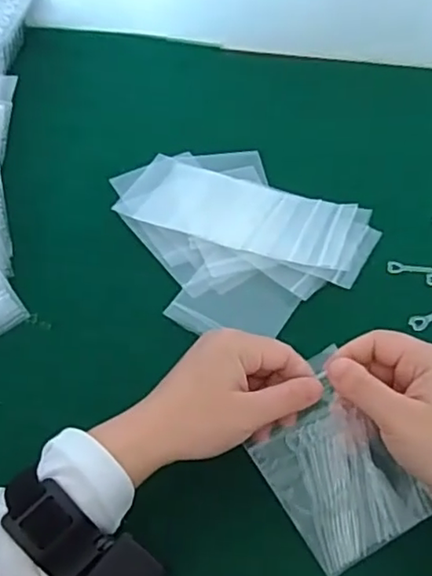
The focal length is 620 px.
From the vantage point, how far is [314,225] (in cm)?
52.0

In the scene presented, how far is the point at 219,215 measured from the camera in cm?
52.4

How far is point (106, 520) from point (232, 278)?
22.1cm

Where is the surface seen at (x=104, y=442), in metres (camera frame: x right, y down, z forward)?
(-0.063, 0.089, 0.343)

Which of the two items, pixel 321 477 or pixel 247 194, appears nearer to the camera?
pixel 321 477

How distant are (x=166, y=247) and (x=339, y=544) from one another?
26.6cm

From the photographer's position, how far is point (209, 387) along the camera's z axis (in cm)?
36.0

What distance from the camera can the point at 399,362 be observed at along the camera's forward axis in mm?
369

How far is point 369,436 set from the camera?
14.69 inches

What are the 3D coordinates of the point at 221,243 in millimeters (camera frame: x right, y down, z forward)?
(5, -33, 504)

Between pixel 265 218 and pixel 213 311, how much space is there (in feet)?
0.312

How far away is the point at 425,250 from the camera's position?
52.0 centimetres

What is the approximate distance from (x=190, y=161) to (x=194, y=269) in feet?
0.395

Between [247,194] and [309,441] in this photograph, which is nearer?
[309,441]

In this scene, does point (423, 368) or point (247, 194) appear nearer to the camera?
point (423, 368)

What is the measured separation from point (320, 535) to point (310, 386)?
0.295 feet

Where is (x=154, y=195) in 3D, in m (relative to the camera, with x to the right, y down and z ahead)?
(-0.053, -0.077, 0.544)

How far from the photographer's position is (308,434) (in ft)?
1.220

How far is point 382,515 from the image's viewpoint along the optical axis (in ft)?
1.189

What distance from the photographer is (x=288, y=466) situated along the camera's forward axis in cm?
36.7

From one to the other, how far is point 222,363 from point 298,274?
0.153 m
